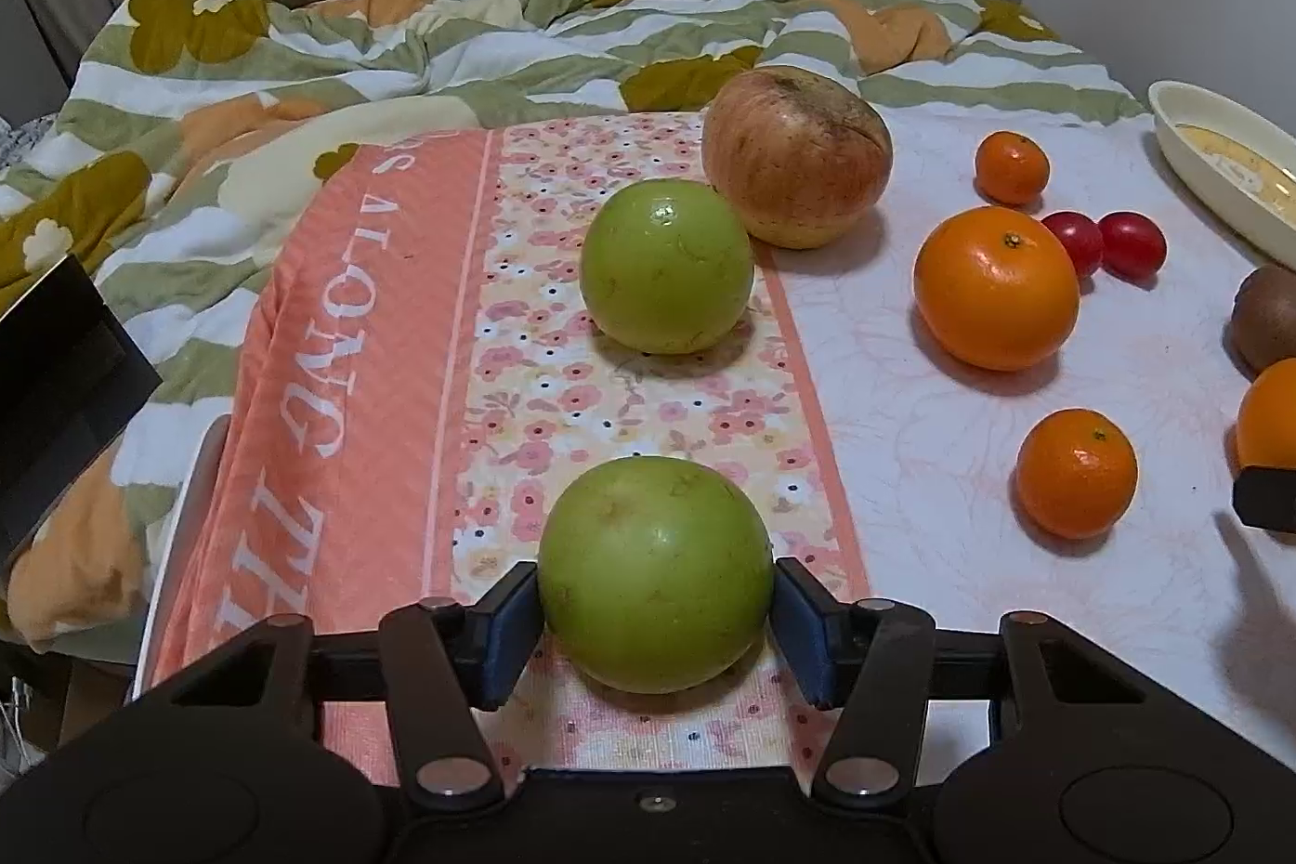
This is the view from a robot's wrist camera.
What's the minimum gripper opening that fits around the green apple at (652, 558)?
4.7 centimeters
